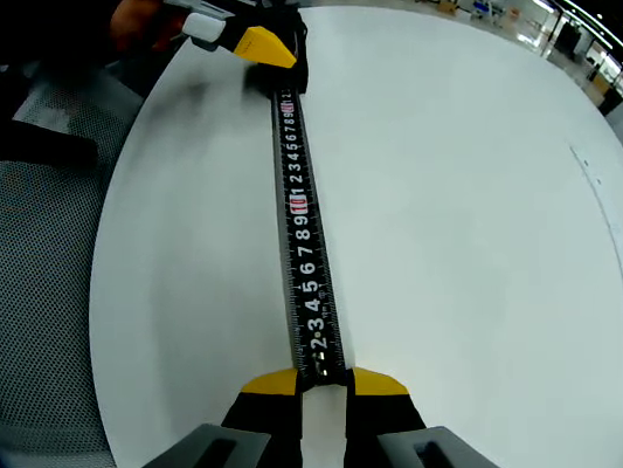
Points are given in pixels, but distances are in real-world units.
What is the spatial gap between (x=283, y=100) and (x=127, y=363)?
244mm

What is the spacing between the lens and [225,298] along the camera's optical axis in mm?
142

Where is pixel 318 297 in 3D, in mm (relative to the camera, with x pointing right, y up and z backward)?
(3, -32, -120)

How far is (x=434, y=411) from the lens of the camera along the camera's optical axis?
4.17 inches

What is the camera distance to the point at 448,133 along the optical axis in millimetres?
182

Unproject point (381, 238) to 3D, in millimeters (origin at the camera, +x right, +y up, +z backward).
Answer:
(43, -2, -150)

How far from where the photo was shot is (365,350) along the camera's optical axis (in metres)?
0.125

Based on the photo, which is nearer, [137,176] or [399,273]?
[399,273]

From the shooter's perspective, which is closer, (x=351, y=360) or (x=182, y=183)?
(x=351, y=360)

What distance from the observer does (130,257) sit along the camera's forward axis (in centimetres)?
15.7

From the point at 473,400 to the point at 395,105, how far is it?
243mm

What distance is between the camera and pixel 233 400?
117mm

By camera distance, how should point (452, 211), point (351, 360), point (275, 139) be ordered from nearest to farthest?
point (351, 360) < point (452, 211) < point (275, 139)

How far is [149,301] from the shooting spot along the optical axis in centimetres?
14.3

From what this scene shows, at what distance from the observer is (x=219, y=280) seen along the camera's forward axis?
14.6 centimetres

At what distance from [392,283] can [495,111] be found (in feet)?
0.787

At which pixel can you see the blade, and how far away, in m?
(300, 242), 0.133 m

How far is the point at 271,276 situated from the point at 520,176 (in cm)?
23.1
